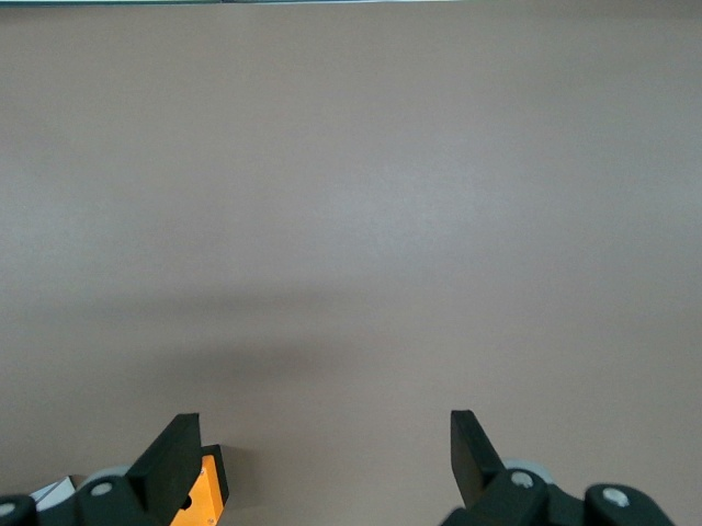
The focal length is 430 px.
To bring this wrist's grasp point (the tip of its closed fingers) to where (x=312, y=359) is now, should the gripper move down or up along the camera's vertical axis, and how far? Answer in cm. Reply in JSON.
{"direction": "down", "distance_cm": 7.2}

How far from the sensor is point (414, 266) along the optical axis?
58.0 centimetres

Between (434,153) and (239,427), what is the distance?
0.464m

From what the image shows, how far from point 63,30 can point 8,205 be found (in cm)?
24.3

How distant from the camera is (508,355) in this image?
1.935ft

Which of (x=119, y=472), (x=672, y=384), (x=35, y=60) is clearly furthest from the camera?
(x=672, y=384)

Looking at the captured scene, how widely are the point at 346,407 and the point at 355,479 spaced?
107 mm

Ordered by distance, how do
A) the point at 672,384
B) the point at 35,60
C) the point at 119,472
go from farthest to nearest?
the point at 672,384, the point at 35,60, the point at 119,472

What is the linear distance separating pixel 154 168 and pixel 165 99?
0.304ft

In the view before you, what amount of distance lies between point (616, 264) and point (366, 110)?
0.405m

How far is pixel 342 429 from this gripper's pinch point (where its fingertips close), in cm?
46.2

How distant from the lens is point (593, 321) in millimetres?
589

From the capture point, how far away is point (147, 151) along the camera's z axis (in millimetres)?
565

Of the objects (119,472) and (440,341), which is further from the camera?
(440,341)

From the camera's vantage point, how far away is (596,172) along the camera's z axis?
1.890ft

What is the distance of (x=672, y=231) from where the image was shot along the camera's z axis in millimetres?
582

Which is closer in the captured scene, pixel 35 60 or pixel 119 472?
pixel 119 472

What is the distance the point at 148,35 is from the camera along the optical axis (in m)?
0.555

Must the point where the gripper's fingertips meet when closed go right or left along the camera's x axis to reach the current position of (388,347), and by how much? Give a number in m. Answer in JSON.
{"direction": "right", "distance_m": 0.059}

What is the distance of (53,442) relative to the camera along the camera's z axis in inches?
23.08

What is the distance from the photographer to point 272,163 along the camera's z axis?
569 millimetres

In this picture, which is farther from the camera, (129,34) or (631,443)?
(631,443)

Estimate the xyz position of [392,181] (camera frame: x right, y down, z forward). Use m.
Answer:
(0.052, -0.112, 0.573)

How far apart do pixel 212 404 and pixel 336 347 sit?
19.0cm

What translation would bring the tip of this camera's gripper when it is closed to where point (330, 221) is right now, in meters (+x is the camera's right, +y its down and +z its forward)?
(-0.020, -0.118, 0.411)

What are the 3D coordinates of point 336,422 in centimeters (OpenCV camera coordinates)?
(-2.4, 22.1, 59.2)

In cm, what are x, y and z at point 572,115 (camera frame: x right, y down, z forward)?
(29.6, -20.3, 57.1)
